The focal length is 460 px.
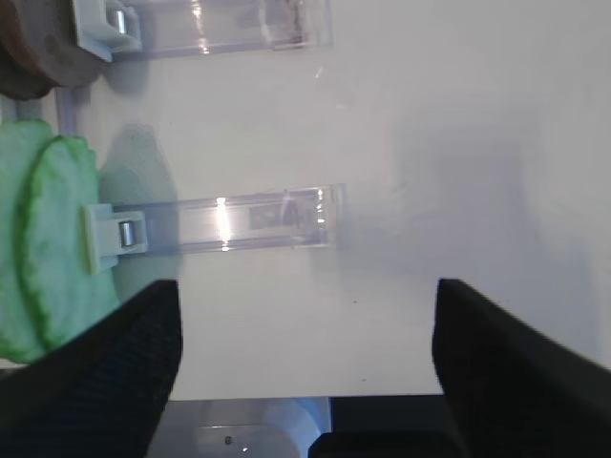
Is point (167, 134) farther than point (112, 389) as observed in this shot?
Yes

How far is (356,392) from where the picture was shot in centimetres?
29.9

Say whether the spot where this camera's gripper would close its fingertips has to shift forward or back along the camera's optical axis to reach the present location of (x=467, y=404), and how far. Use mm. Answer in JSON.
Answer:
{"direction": "back", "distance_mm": 21}

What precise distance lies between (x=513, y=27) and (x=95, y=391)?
0.972 ft

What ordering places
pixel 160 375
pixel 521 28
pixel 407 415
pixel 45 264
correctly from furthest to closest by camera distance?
pixel 407 415
pixel 521 28
pixel 45 264
pixel 160 375

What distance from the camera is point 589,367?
0.077m

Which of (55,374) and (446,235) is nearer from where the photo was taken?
(55,374)

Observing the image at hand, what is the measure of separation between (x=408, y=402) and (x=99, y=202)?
235mm

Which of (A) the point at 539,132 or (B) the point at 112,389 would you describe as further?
(A) the point at 539,132

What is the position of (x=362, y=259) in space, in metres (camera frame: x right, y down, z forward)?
(0.034, 0.028, 0.295)

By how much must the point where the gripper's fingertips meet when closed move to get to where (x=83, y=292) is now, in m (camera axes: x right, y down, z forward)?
(-0.115, 0.015, 0.119)

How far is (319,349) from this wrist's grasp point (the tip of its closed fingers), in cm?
18.7

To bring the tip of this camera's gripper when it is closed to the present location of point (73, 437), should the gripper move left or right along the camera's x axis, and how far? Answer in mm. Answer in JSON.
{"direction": "left", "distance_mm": 34}

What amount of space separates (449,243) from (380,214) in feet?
0.152

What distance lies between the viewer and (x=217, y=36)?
29.2 cm

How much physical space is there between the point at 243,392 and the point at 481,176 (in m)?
0.204

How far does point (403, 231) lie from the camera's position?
29.2 cm

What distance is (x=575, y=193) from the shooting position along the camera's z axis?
286 mm

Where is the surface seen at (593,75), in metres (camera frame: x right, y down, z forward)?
(0.171, -0.083, 0.282)

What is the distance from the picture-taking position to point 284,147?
294 millimetres

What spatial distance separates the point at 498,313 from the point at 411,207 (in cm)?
19.7

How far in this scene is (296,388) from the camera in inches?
11.86

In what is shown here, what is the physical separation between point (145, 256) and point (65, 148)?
91 millimetres

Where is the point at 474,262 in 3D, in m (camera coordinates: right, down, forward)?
(0.103, 0.030, 0.291)

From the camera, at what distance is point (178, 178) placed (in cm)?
29.9

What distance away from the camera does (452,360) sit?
10.8 cm

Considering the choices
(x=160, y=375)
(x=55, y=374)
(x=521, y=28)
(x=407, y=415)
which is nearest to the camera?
(x=55, y=374)
